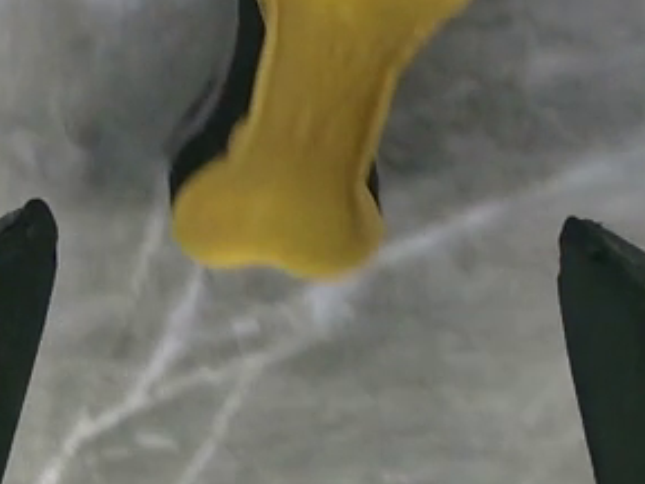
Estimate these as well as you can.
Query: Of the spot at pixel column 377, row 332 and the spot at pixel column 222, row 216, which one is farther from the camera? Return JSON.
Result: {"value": "spot at pixel column 377, row 332"}
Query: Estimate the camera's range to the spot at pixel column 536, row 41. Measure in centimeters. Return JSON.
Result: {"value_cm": 15.8}
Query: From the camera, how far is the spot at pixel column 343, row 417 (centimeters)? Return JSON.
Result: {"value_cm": 21.2}
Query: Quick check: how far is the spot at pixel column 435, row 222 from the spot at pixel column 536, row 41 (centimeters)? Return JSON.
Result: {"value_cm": 4.3}
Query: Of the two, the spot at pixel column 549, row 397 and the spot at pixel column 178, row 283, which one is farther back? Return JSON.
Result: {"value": "spot at pixel column 549, row 397"}
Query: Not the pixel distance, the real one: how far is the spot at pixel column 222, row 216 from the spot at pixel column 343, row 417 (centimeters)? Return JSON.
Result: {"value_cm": 7.9}
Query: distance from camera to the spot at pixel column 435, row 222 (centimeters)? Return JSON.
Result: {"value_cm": 18.1}
